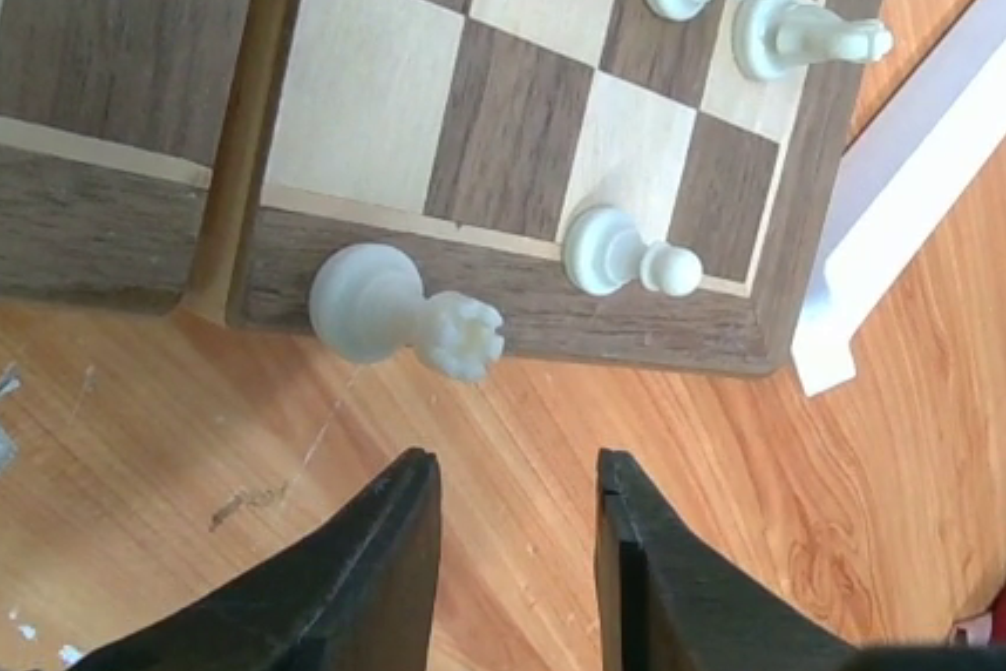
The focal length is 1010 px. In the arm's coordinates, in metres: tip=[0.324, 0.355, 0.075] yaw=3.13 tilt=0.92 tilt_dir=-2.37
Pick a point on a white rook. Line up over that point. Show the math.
White rook: pixel (392, 303)
Spot straight below the gripper: (332, 390)
Offset right in the picture: about -0.011 m (measured parallel to the ground, though from here the point appears right of the landing spot)
Offset up in the picture: about 0.025 m
Picture right, in the arm's axes = (cos(yaw), sin(yaw)) = (cos(3.13), sin(3.13)) = (-1.000, 0.012)
Picture up, in the arm's axes = (-sin(yaw), cos(yaw)) = (-0.012, -1.000)
Move = offset right * picture right + offset up * picture up = -0.011 * (-1.000, 0.012) + 0.025 * (-0.012, -1.000) = (0.011, -0.025) m
Goal = tip + move = (0.324, 0.355) + (0.011, -0.025) = (0.335, 0.330) m
Length of the move = sqrt(0.011^2 + (-0.025)^2) = 0.027 m
Already lined up (within 0.02 m)? 0.027 >= 0.02, so no
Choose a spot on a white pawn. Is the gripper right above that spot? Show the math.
White pawn: pixel (620, 256)
Spot straight below the gripper: (332, 390)
Offset right in the picture: about 0.038 m
Offset up in the picture: about 0.024 m
Picture right, in the arm's axes = (cos(yaw), sin(yaw)) = (cos(3.13), sin(3.13)) = (-1.000, 0.012)
Picture up, in the arm's axes = (-sin(yaw), cos(yaw)) = (-0.012, -1.000)
Move = offset right * picture right + offset up * picture up = 0.038 * (-1.000, 0.012) + 0.024 * (-0.012, -1.000) = (-0.038, -0.024) m
Goal = tip + move = (0.324, 0.355) + (-0.038, -0.024) = (0.286, 0.331) m
Length of the move = sqrt((-0.038)^2 + (-0.024)^2) = 0.045 m
Lined up (within 0.02 m)? 0.045 >= 0.02, so no
